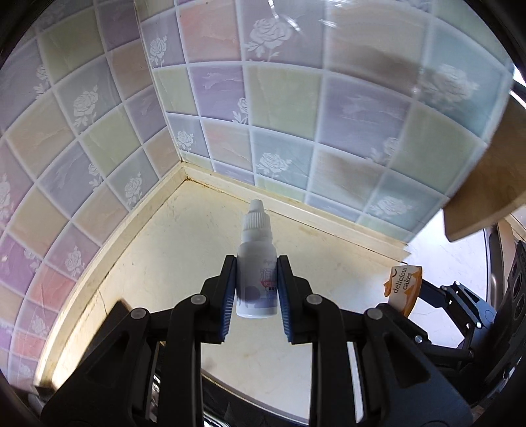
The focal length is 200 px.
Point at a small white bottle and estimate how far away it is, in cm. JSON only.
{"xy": [256, 285], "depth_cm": 10.9}
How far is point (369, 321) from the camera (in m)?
0.060
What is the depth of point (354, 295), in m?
0.315
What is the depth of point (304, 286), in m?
0.089
